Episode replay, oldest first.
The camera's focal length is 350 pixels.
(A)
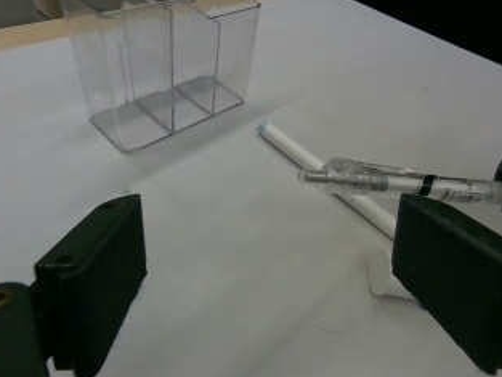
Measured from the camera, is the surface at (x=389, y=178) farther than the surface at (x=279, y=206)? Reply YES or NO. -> NO
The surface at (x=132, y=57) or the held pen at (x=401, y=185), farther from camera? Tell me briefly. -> The surface at (x=132, y=57) is more distant.
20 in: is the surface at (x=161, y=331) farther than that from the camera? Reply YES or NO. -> NO
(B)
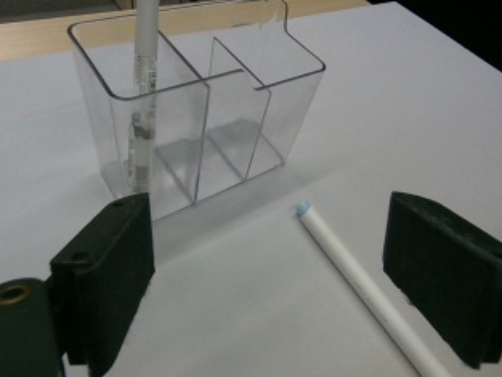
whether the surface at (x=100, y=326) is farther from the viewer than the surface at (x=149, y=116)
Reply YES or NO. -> NO
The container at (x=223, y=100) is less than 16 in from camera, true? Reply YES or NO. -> YES
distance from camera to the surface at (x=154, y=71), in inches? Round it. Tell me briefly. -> That's 7 in.
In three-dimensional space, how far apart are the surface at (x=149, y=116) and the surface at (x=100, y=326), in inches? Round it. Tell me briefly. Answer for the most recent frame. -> My estimate is 4 in.
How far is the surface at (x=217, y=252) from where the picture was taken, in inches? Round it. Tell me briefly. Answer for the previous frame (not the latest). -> Approximately 8 in.
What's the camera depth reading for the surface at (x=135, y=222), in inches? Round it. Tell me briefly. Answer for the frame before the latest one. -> It's 3 in away.
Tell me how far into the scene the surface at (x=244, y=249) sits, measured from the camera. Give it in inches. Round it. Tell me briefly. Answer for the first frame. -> About 8 in from the camera.
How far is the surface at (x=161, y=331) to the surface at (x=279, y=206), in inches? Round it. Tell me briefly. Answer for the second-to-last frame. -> I'd say 4 in.
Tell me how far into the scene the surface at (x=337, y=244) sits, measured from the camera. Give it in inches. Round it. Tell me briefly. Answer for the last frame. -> I'd estimate 9 in.
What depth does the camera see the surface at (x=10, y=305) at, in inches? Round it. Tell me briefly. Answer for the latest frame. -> Depth: 2 in.
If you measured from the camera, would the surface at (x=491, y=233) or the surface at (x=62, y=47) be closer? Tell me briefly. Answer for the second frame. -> The surface at (x=491, y=233), by the look of it.
